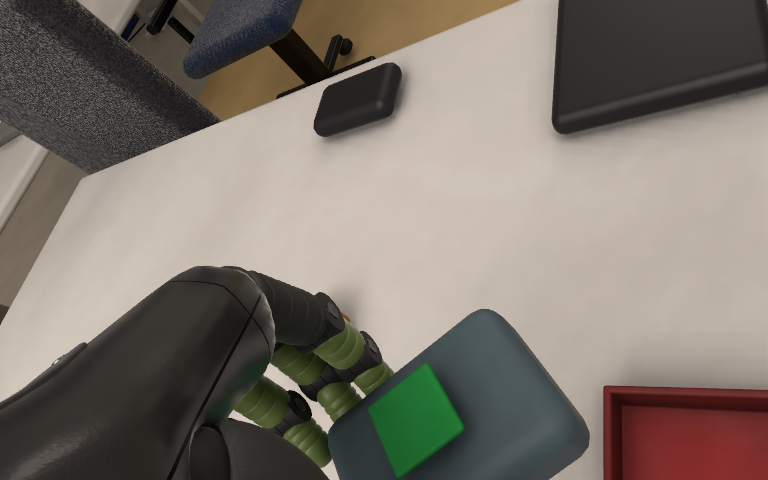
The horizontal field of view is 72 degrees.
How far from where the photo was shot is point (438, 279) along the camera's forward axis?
46.6 cm

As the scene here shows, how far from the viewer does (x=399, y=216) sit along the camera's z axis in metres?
0.534

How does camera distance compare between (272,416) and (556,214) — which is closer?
(272,416)

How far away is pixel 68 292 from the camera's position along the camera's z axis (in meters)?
0.913

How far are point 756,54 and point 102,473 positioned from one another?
0.451 meters

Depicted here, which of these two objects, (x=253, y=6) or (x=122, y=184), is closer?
(x=122, y=184)

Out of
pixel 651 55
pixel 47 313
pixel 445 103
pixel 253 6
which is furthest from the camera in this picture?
pixel 253 6

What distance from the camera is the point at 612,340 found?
356 millimetres

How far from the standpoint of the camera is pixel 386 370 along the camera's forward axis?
19.8 cm

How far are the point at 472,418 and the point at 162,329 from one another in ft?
0.330

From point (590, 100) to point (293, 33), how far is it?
1.749 m

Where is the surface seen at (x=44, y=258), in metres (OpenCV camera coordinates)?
(-0.683, 0.037, 1.066)

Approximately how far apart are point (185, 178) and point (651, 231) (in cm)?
72.0

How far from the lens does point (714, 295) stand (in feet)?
1.095

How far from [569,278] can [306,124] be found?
45.6cm

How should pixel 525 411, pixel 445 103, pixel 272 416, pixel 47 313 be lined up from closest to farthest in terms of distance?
pixel 525 411
pixel 272 416
pixel 445 103
pixel 47 313

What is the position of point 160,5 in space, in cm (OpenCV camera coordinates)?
(-78.8, -82.6, 186.7)

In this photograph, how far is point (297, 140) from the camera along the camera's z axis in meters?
0.723

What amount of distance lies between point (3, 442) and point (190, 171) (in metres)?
0.856

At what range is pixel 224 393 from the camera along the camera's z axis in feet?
0.339

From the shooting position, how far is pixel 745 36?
0.382 metres

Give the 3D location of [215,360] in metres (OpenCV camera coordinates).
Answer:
(-0.033, 0.024, 0.105)
